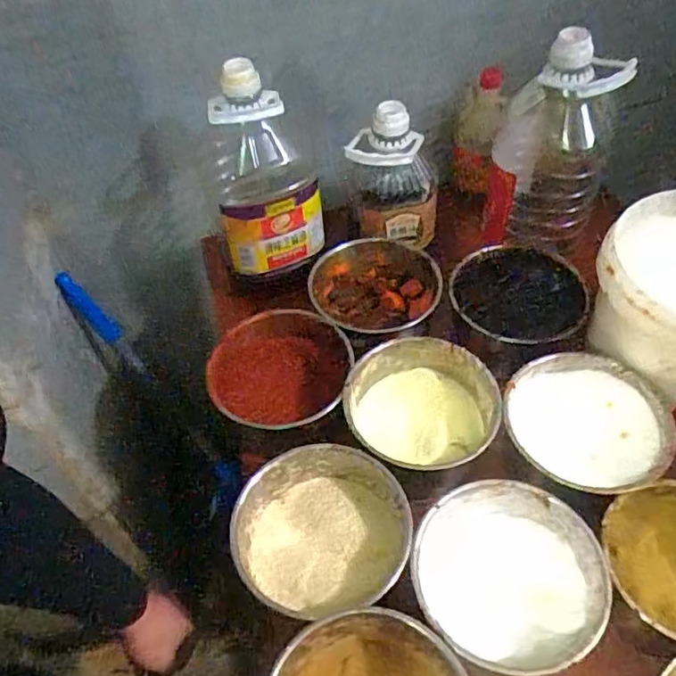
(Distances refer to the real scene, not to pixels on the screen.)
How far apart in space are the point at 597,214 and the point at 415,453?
1.396 ft

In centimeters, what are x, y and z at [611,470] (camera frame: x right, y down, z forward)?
(29.5, 14.3, 65.0)

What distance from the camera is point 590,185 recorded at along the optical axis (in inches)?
30.86

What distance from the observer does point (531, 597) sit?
58.0cm

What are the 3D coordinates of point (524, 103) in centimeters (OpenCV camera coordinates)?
(24.5, -30.8, 78.8)

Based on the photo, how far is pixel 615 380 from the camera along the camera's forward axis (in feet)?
2.255

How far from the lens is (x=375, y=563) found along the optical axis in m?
0.602

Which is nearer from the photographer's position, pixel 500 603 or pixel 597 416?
pixel 500 603

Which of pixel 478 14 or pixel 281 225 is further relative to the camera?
pixel 478 14

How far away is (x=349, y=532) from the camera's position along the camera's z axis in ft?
2.065

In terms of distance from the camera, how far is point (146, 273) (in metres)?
1.048

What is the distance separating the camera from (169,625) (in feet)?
2.040

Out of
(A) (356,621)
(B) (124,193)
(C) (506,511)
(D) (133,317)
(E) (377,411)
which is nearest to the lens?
(A) (356,621)

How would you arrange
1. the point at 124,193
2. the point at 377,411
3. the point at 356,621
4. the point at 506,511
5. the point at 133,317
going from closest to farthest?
the point at 356,621
the point at 506,511
the point at 377,411
the point at 124,193
the point at 133,317

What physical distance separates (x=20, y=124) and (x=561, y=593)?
35.69 inches

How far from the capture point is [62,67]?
2.619ft

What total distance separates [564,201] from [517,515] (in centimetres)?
42.4

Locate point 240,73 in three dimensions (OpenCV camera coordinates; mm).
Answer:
(-118, -319, 725)

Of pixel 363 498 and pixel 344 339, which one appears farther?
pixel 344 339

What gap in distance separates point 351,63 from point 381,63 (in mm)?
51

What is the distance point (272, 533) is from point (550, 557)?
28.5 cm

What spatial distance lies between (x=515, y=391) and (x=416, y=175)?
0.306 m

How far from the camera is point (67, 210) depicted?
0.974 metres
